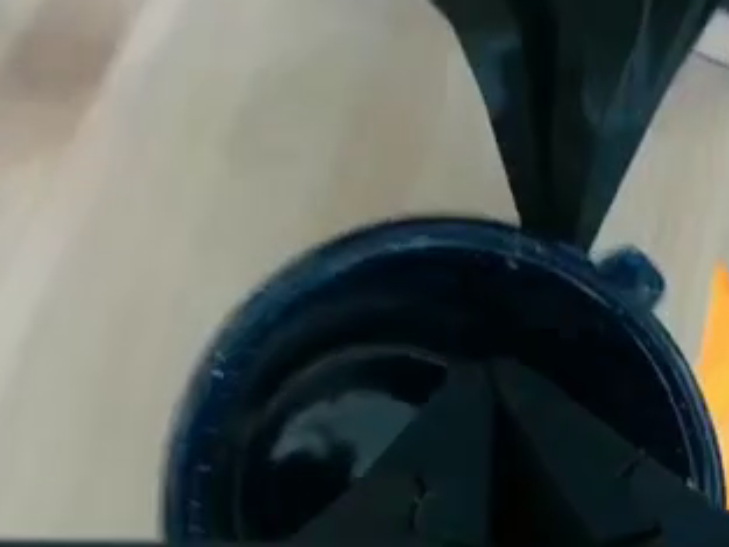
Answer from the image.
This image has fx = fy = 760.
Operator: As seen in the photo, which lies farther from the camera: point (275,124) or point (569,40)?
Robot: Point (275,124)
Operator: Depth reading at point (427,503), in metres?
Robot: 0.065 m
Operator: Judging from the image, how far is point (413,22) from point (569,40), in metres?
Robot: 0.304 m
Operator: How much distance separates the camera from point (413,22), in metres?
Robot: 0.436 m
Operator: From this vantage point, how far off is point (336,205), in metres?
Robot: 0.399 m
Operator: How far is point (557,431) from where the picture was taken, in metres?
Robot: 0.081 m
